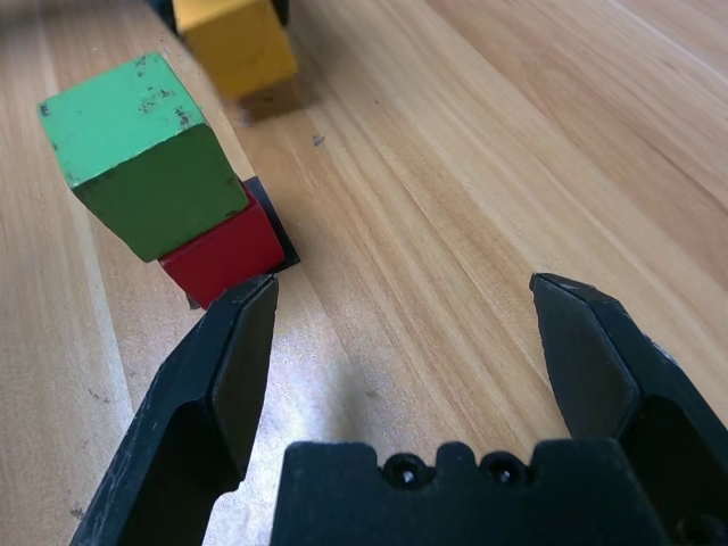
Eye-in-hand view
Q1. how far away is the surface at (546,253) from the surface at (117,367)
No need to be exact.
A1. 0.18 m

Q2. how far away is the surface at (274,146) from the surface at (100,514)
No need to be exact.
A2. 0.19 m

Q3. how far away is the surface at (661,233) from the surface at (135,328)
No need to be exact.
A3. 0.22 m

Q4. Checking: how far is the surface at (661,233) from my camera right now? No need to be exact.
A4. 0.19 m

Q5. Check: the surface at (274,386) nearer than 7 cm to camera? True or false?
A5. false

